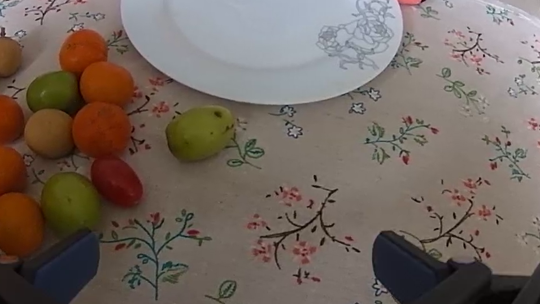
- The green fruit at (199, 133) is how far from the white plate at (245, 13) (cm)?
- 12.4 centimeters
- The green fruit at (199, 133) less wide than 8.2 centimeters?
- Yep
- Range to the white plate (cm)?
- 29.6 centimeters
